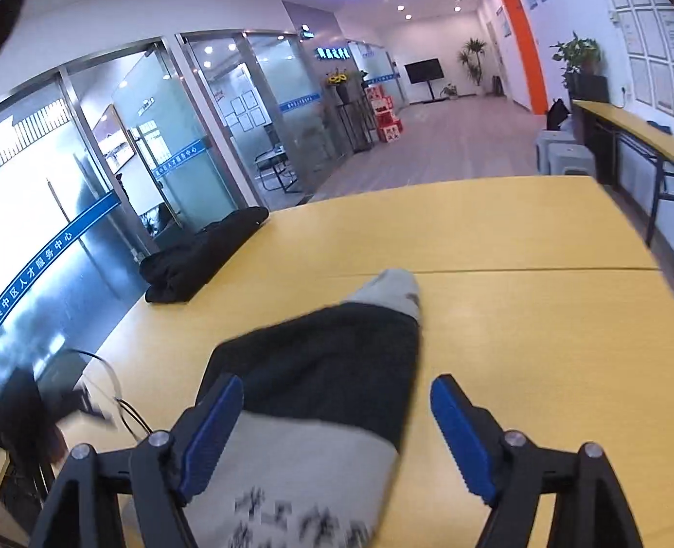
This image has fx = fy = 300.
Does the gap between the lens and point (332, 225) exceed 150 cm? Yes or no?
No
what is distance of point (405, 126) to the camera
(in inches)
From the lens, point (405, 126) is about 200.3 in away.
